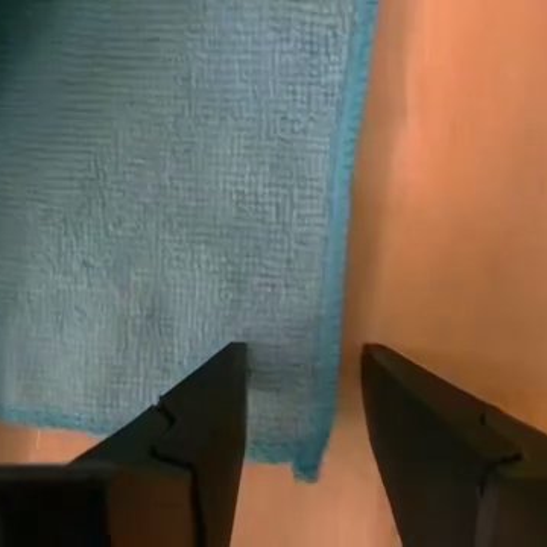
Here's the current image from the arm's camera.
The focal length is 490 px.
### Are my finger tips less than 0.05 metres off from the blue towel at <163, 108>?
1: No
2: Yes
1: No

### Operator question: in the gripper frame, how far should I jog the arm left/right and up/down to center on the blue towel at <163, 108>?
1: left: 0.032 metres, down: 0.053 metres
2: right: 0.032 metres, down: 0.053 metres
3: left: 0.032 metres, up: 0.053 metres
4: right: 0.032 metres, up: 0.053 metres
3: left: 0.032 metres, up: 0.053 metres

